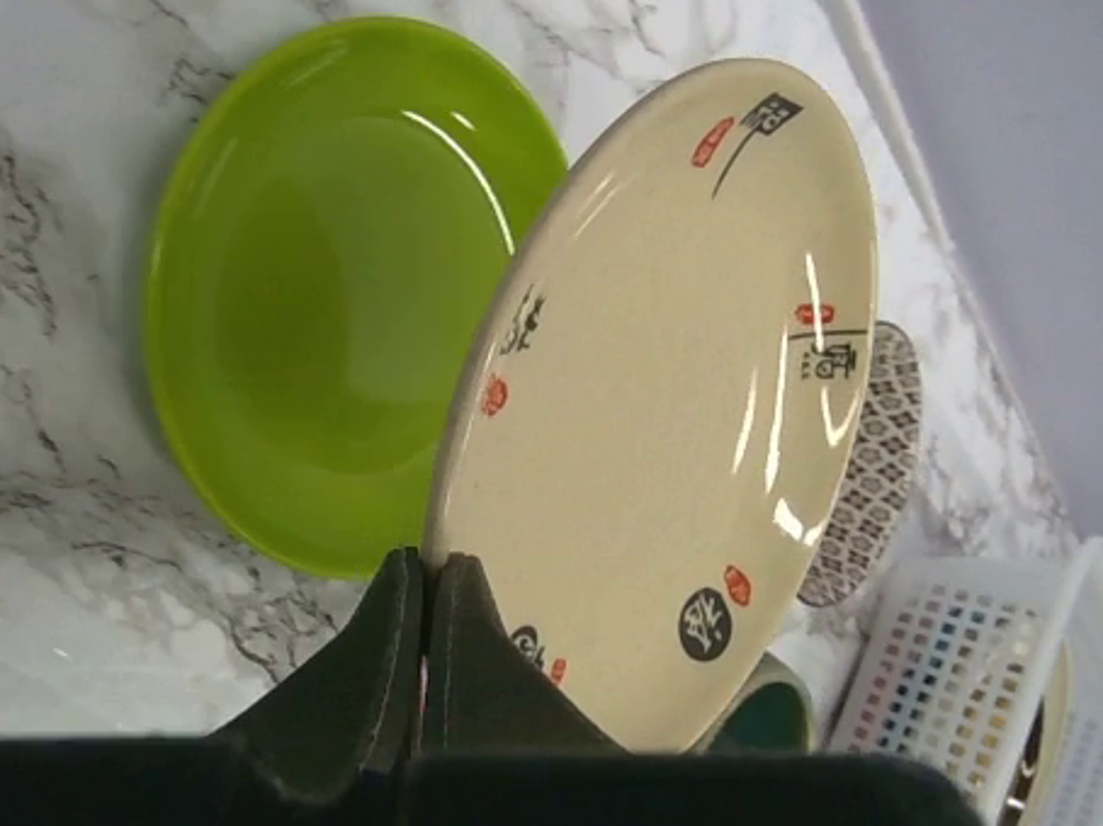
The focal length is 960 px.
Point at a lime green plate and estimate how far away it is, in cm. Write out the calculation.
Location: (355, 195)
Edges: (229, 524), (428, 25)
Span in pixels = √((428 − 229)² + (524 − 25)²) = 537 px
Real span ≈ 13.9 cm
Distance = focal length × real span ÷ span in pixels = 960 × 13.9 ÷ 537 = 24.8 cm
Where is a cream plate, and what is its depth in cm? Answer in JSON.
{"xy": [662, 389], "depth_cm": 20.5}
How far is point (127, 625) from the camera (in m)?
0.24
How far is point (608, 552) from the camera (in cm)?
21.1
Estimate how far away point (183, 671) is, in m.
0.26
